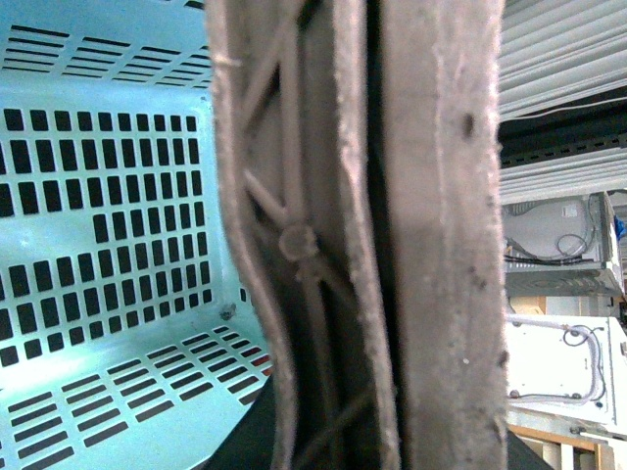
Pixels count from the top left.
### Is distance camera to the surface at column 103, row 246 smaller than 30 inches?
yes

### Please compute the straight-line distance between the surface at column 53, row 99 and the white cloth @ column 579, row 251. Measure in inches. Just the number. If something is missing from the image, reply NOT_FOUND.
NOT_FOUND

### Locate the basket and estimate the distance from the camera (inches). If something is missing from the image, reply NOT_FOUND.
column 108, row 197, 11.5 inches

